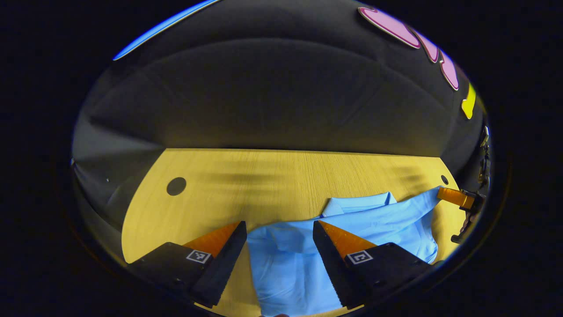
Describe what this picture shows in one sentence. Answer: A wide-angle view shows black and orange gripper fingers over a light blue piece of clothing on a yellowish wooden table, with a dark backdrop behind it.
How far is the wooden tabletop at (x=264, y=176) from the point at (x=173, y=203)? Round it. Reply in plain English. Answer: Straight-line distance, the wooden tabletop at (x=264, y=176) to the point at (x=173, y=203): 21 cm.
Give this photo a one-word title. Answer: Laundry
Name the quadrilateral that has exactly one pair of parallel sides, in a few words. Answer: A trapezoid (or trapezium)
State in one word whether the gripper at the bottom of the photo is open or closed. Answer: Open
